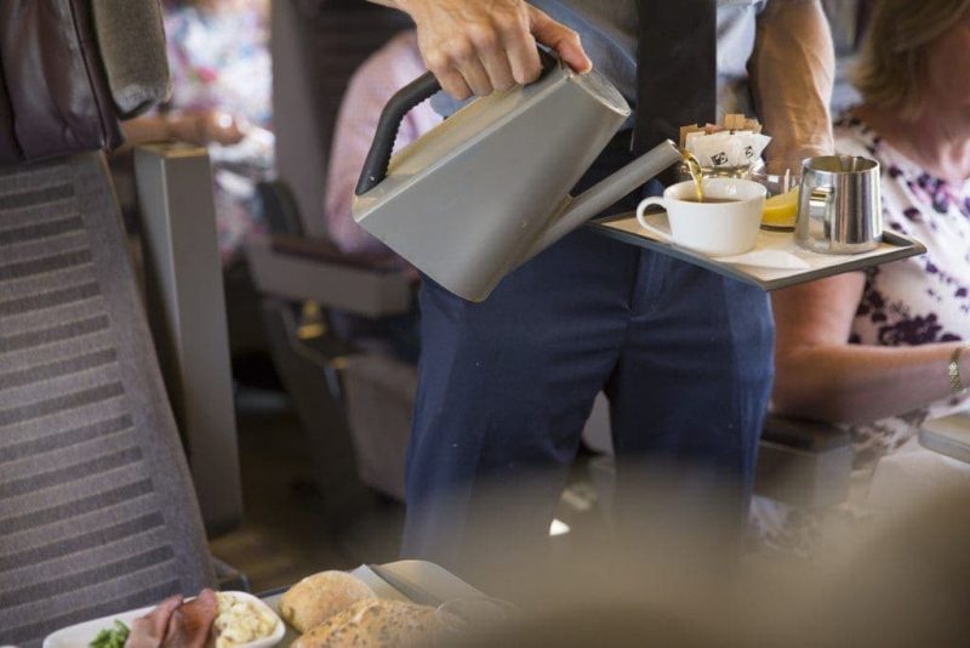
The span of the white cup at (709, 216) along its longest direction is eleven centimetres.
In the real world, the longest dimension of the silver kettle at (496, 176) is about twenty-nine centimetres.
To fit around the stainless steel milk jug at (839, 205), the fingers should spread eight centimetres.
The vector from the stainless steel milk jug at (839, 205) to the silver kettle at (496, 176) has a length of thirty-three centimetres.
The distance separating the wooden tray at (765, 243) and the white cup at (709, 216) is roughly ten centimetres.
